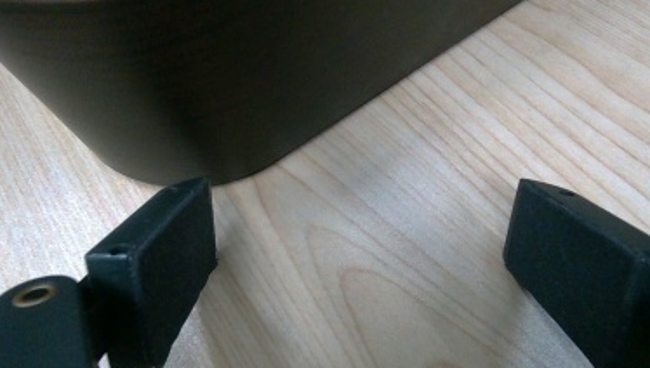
How far back from the lens is the spot at pixel column 444, row 283 in inches?
Answer:
About 3.8 inches.
Hey, which is nearer the camera, the spot at pixel column 402, row 259 or the spot at pixel column 640, row 299?
Answer:
The spot at pixel column 640, row 299.
I'm checking: the spot at pixel column 393, row 356 further than 9 inches from the camera?
Answer:
No.
